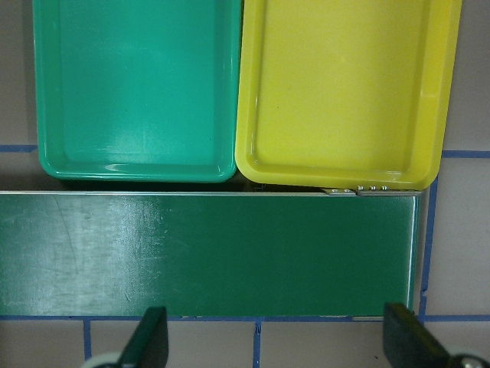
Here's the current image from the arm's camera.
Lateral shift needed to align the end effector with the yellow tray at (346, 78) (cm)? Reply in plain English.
The arm's lateral step to align the jaws with the yellow tray at (346, 78) is 11.8 centimeters to the right.
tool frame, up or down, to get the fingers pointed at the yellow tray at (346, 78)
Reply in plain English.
To aim directly at the yellow tray at (346, 78), the end effector must shift, in its own frame, up.
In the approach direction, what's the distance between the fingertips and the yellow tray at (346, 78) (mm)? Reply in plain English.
The forward offset of the yellow tray at (346, 78) from the gripper's fingertips along the gripper's pointing direction is 326 millimeters.
